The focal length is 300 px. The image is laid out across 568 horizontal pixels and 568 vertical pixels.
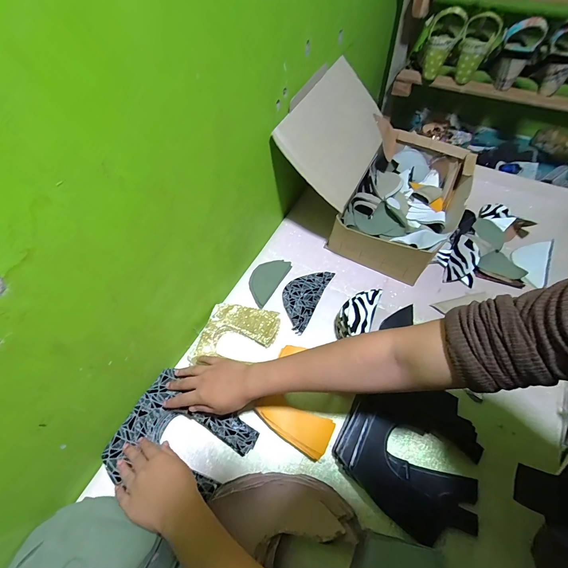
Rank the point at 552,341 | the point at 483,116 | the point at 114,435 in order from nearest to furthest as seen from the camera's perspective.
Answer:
the point at 552,341 → the point at 114,435 → the point at 483,116

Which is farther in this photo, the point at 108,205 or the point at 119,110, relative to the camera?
the point at 108,205

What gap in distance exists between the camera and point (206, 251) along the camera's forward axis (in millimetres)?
488

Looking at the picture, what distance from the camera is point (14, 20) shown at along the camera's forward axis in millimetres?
187

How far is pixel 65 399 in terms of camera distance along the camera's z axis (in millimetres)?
350

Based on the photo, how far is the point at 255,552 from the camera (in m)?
0.365

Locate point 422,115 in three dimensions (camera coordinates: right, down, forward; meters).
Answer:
(0.498, -0.605, 1.068)

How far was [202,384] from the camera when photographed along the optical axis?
440 mm

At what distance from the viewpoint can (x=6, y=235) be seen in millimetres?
233

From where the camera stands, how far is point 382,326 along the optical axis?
0.549m

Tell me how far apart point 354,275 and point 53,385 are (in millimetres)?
518

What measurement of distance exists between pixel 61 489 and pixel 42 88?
0.473m

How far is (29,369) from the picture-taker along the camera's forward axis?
0.295m

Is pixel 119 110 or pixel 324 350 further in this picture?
pixel 324 350

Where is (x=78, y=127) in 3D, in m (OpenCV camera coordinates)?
(-0.168, -0.128, 0.242)

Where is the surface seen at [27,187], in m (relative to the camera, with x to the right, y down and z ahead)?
(-0.201, -0.075, 0.232)

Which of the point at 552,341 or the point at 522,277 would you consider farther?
the point at 522,277

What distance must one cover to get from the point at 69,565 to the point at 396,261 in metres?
0.638

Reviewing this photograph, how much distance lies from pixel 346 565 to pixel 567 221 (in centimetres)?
79.3

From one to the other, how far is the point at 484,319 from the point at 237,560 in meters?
0.324

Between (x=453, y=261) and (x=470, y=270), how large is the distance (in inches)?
1.34

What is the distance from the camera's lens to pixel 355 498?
42.9cm

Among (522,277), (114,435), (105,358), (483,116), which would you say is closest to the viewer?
(105,358)
